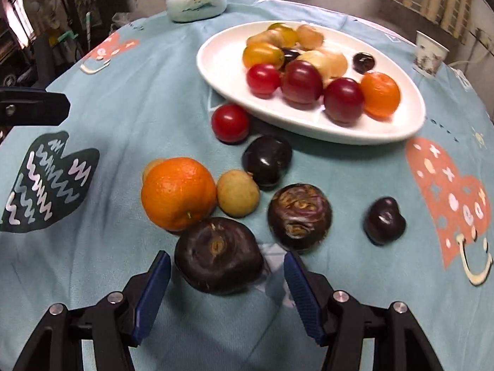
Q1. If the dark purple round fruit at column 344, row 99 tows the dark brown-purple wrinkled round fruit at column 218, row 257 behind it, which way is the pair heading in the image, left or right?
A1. right

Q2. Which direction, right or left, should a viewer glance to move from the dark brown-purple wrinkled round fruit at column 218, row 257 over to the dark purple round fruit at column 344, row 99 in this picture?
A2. right

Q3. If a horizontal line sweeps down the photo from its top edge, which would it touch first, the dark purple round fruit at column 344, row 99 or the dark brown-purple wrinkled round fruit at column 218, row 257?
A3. the dark purple round fruit

